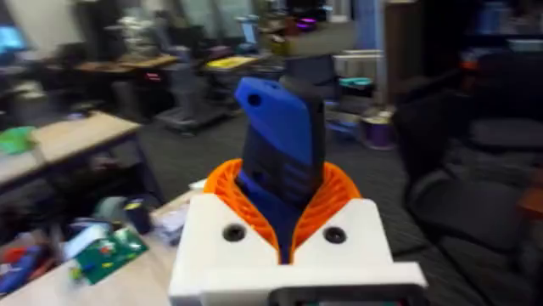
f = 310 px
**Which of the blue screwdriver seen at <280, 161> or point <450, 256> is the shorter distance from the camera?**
The blue screwdriver seen at <280, 161>.

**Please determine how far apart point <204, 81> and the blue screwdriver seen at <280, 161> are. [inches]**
Roughly 169.7 inches.

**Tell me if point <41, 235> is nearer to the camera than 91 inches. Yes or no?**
Yes.

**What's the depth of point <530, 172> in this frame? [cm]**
Roughly 221.5 centimeters.

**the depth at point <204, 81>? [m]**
Roughly 4.242 meters.

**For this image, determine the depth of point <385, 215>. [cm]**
Roughly 210.8 centimeters.

